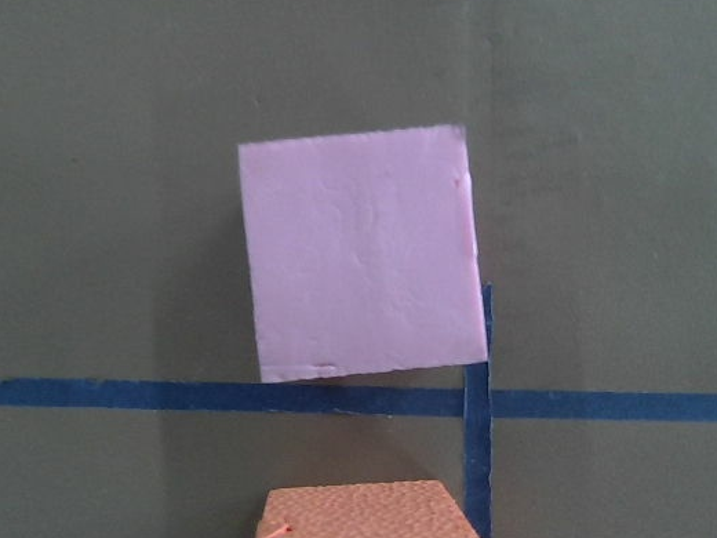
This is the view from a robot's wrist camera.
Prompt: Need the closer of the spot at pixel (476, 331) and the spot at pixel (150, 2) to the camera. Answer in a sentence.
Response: Between the spot at pixel (476, 331) and the spot at pixel (150, 2), the one that comes first in depth is the spot at pixel (476, 331).

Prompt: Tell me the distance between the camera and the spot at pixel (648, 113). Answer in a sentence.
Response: In camera coordinates, the spot at pixel (648, 113) has a depth of 9.0 inches.

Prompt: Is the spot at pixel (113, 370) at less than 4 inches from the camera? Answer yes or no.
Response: no

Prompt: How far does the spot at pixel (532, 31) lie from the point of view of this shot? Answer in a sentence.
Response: By my estimate, the spot at pixel (532, 31) is 9.0 inches from the camera.

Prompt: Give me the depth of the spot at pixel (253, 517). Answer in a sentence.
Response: The spot at pixel (253, 517) has a depth from the camera of 8.5 inches.

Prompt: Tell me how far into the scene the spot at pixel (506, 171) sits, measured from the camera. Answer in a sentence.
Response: Looking through the camera, the spot at pixel (506, 171) is about 8.9 inches away.

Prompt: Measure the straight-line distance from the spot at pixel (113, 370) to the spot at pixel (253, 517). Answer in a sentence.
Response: Going straight from the spot at pixel (113, 370) to the spot at pixel (253, 517) covers 2.7 inches.

